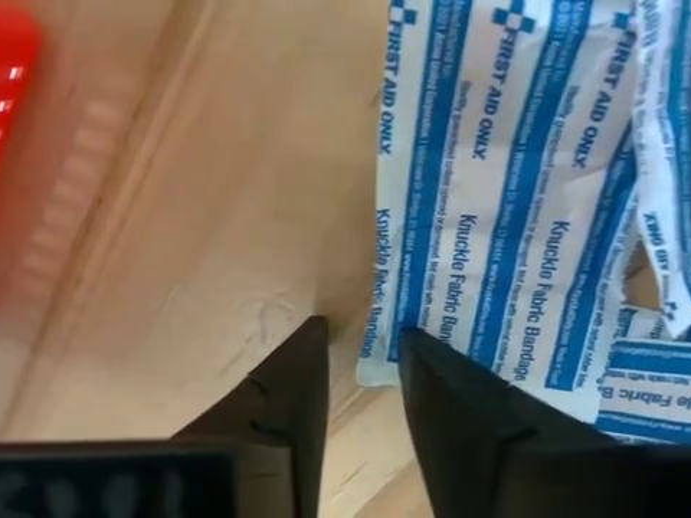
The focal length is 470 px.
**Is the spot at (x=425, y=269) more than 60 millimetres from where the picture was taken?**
Yep

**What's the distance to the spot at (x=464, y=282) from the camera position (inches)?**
3.7

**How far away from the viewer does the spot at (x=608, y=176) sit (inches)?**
3.2

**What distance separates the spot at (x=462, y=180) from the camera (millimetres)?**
86

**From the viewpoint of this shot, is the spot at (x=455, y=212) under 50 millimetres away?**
Nope

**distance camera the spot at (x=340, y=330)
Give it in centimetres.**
10.1

